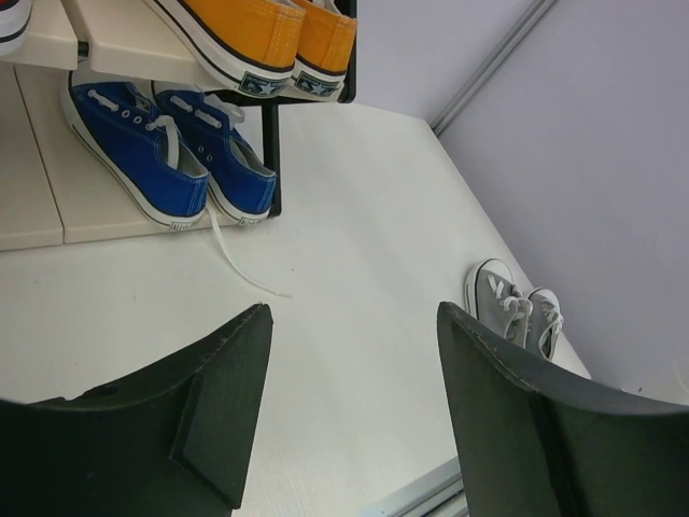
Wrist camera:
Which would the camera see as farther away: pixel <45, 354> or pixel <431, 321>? Pixel <431, 321>
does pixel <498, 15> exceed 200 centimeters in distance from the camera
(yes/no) No
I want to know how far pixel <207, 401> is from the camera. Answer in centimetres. 8.7 centimeters
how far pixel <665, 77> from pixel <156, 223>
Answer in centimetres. 86.4 centimeters
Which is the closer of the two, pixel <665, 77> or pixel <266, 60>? Pixel <266, 60>
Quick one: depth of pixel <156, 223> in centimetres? 45.4 centimeters
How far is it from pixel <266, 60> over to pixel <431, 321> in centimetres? 46.0 centimeters
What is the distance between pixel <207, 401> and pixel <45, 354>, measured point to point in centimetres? 36.8 centimeters
